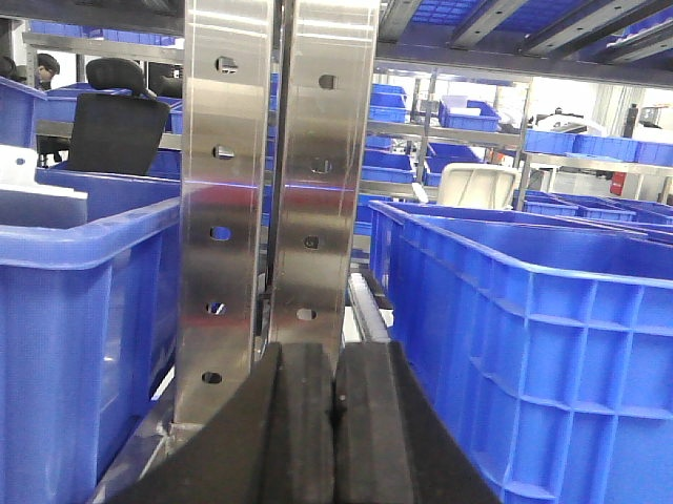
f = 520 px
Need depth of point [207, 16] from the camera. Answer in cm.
around 29 cm
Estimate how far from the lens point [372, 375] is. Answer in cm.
around 10 cm
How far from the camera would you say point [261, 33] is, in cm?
around 29 cm
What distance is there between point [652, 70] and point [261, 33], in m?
around 1.06 m
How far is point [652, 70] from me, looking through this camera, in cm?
around 105 cm
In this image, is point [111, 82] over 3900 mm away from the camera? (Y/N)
N
